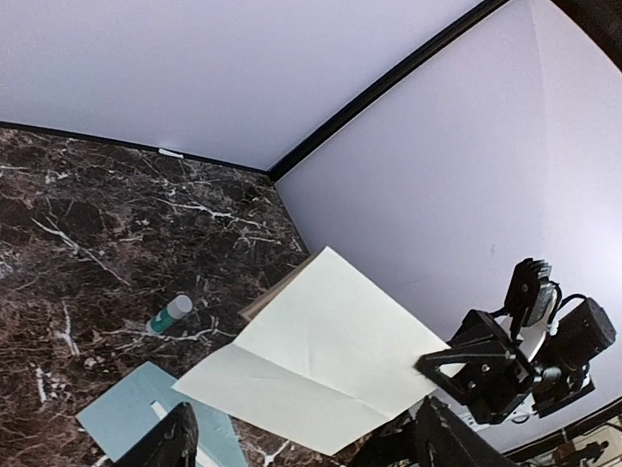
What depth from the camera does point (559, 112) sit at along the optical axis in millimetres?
626

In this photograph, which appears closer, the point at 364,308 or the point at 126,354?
the point at 364,308

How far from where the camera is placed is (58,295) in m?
0.336

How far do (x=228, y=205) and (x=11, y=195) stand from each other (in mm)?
450

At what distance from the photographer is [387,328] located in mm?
234

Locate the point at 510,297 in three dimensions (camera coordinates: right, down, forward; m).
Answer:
(0.173, 0.055, 0.260)

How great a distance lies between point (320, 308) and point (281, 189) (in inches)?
32.73

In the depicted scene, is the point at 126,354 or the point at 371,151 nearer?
the point at 126,354

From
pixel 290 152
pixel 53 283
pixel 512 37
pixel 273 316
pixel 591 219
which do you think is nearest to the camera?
pixel 273 316

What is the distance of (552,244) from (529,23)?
55.9cm

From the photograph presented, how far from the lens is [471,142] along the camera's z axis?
2.446ft

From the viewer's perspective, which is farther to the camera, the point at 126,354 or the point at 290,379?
the point at 126,354

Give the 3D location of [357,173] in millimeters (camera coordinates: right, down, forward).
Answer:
(124, -160, 902)

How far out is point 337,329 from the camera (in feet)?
0.743

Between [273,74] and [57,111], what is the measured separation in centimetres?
42.7

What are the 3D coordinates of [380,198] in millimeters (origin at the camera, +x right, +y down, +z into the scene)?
(179, -90, 869)

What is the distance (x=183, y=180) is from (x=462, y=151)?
2.086ft

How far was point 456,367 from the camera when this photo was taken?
262mm

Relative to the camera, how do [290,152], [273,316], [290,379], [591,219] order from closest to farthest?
1. [273,316]
2. [290,379]
3. [591,219]
4. [290,152]

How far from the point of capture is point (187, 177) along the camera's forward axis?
66.4 centimetres

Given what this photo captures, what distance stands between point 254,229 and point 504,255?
57.7 centimetres

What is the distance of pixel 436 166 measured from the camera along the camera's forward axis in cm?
79.3

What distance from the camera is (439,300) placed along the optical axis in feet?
2.578
